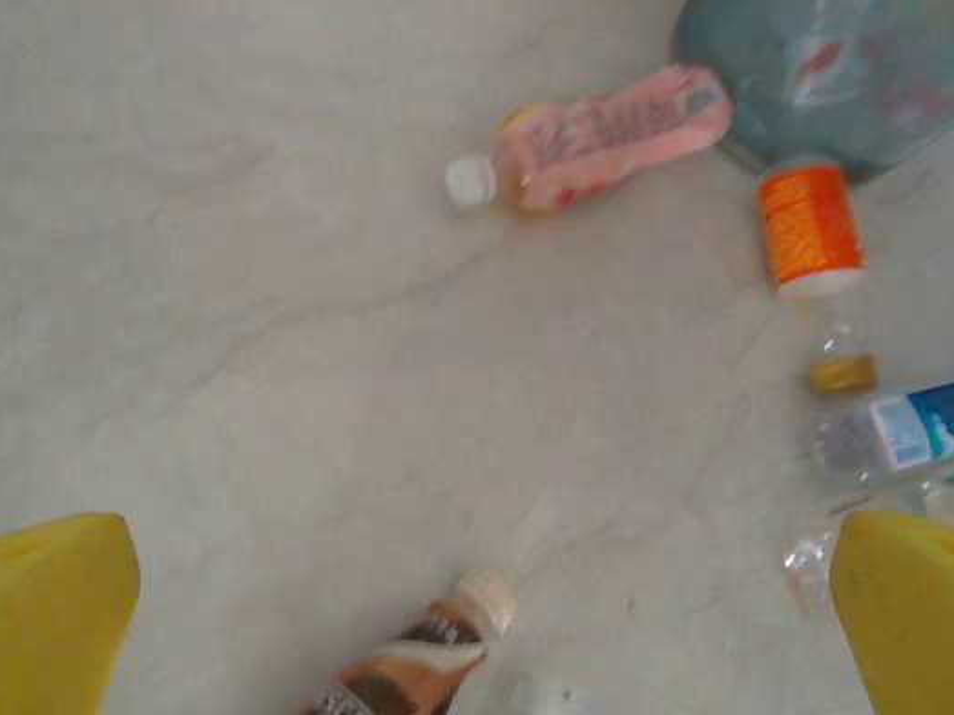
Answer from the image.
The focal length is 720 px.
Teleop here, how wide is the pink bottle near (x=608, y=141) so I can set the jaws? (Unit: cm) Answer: 5.8 centimeters.
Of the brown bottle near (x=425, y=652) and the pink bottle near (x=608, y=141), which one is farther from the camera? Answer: The pink bottle.
